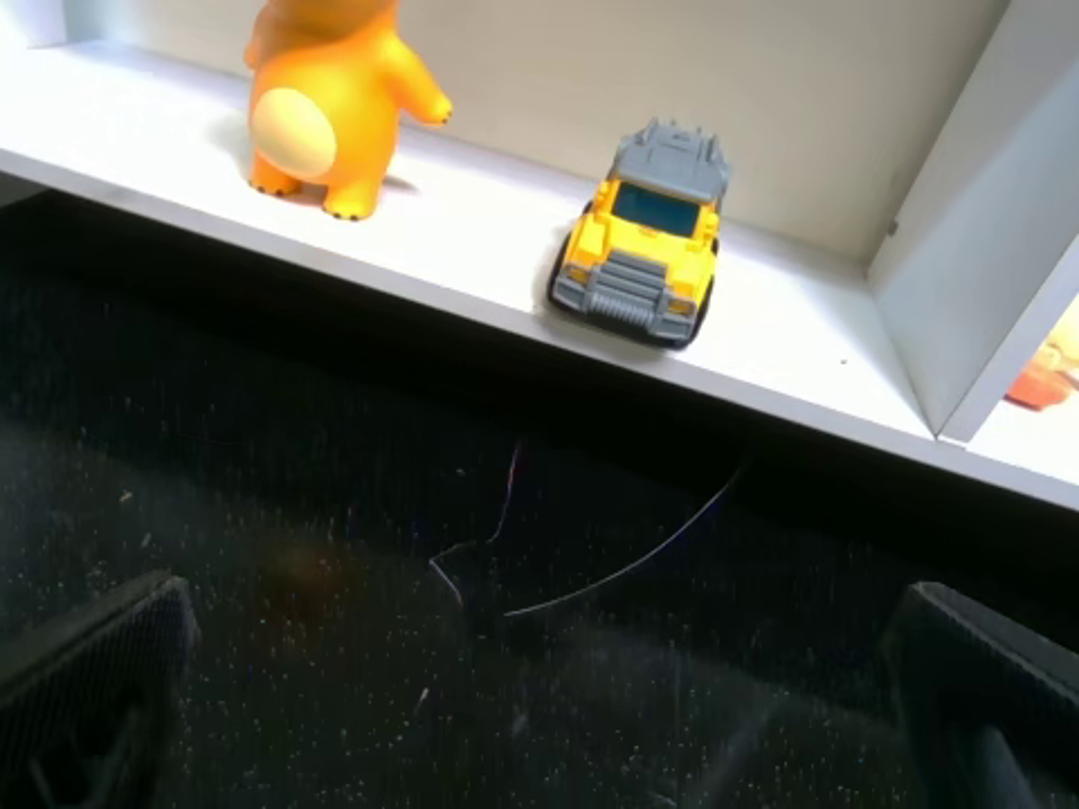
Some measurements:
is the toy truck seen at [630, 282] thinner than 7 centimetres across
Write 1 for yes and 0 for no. 1
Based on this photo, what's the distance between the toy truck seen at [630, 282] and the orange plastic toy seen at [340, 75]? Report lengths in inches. 6.0 inches
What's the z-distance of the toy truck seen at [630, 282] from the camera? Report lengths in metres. 0.265 metres
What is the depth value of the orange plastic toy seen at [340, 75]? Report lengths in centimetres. 30.4 centimetres
